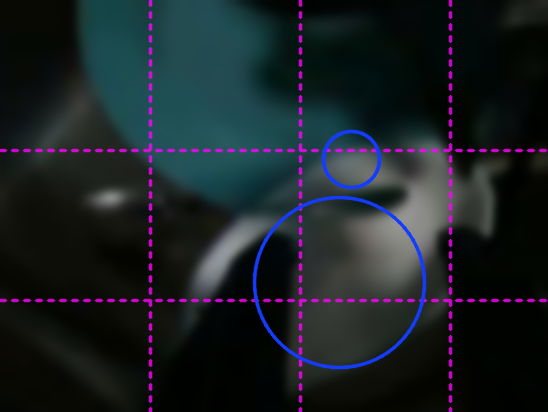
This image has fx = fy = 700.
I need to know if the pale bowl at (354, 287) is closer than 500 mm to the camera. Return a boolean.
True
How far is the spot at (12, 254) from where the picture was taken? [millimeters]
Approximately 363 mm.
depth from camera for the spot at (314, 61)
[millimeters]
Approximately 336 mm.
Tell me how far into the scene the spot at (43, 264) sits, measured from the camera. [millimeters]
Approximately 361 mm.
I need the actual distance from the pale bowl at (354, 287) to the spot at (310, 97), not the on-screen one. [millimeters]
Approximately 101 mm.
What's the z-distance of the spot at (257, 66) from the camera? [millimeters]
Approximately 334 mm.
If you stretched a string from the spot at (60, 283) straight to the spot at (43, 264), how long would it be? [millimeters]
Approximately 15 mm.
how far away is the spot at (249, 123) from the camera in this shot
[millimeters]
Approximately 344 mm.
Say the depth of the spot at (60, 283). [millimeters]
Approximately 355 mm.
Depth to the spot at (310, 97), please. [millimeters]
Approximately 345 mm.
